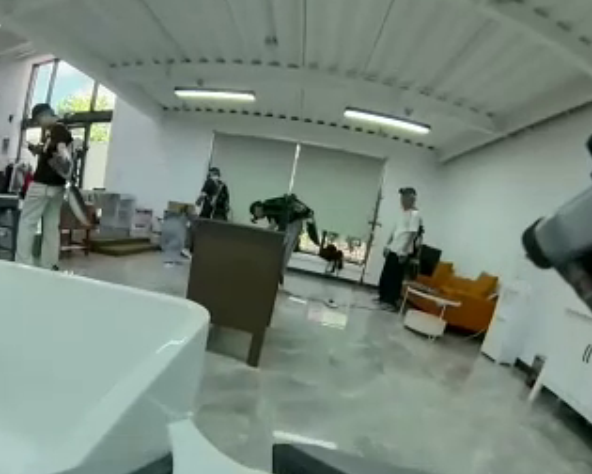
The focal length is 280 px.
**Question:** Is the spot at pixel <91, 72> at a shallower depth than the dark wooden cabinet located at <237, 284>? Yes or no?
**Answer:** no

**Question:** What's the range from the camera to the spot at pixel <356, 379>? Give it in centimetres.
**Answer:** 161.4 cm

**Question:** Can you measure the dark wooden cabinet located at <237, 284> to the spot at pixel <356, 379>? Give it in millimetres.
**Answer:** 936 mm

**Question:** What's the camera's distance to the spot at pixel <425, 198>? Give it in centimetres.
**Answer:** 576.4 cm

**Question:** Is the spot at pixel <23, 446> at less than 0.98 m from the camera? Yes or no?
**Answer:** yes

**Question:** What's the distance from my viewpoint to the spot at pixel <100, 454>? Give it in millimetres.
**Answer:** 150 mm

